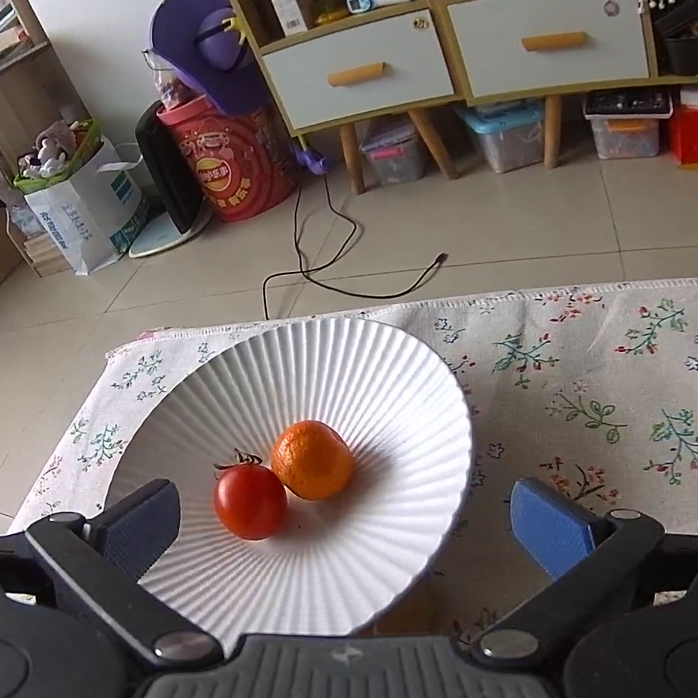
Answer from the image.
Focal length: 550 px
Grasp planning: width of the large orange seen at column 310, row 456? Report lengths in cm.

Approximately 4.1 cm

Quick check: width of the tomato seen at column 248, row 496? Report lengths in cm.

Approximately 3.7 cm

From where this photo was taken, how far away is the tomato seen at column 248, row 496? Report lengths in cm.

Approximately 26.4 cm

